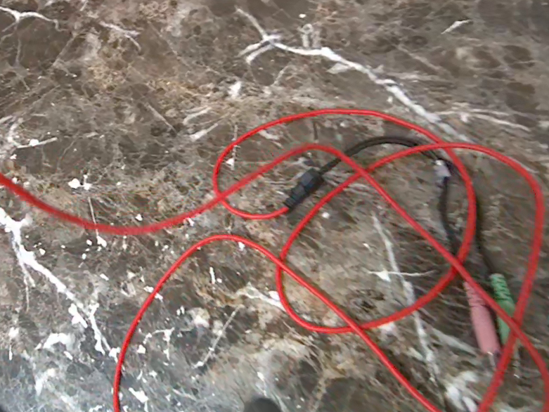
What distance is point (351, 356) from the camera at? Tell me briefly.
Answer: Along the camera's viewing axis, point (351, 356) is 30.5 centimeters out.
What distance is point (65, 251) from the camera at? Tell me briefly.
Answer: Along the camera's viewing axis, point (65, 251) is 34.3 centimeters out.
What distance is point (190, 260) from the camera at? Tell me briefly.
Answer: Along the camera's viewing axis, point (190, 260) is 33.1 centimeters out.
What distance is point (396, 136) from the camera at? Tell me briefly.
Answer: Along the camera's viewing axis, point (396, 136) is 34.4 centimeters out.
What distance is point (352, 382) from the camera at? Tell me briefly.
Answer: Along the camera's viewing axis, point (352, 382) is 30.0 centimeters out.
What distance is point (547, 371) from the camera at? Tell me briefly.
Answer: Along the camera's viewing axis, point (547, 371) is 29.6 centimeters out.
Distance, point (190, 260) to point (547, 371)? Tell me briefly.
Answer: The straight-line distance between point (190, 260) and point (547, 371) is 19.2 centimeters.
